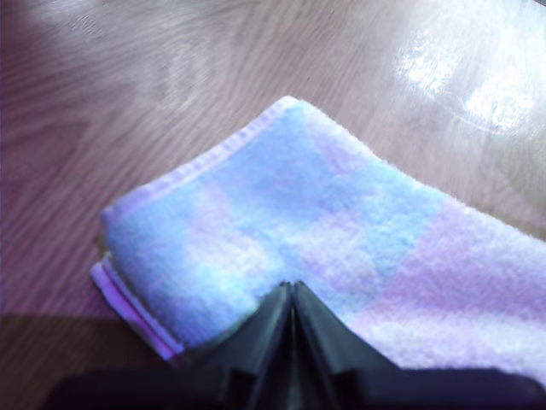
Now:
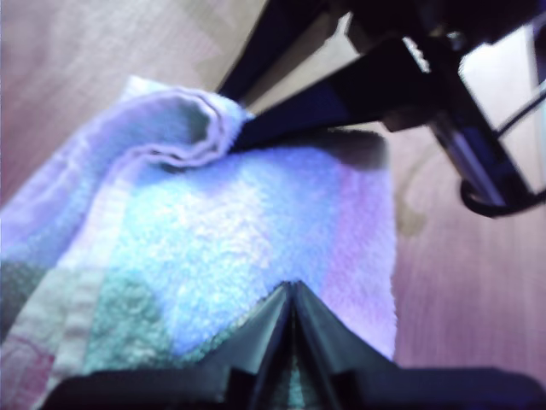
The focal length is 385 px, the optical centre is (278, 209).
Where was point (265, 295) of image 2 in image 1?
moved
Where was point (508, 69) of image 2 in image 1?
out of view
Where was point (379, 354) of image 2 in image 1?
on the gripper
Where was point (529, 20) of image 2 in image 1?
out of view
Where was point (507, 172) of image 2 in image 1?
out of view
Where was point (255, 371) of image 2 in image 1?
on the gripper
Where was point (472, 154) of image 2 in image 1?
out of view
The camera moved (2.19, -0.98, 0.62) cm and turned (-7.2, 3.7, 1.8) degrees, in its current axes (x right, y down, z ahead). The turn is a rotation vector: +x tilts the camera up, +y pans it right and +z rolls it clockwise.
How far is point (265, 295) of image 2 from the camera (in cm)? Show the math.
Same point in image 1: it moved, so can't triangulate
Depth by eye ≈ 12.2 cm
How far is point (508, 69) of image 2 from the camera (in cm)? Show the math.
Same point in image 1: out of view, so can't triangulate
Depth by eye ≈ 31.7 cm
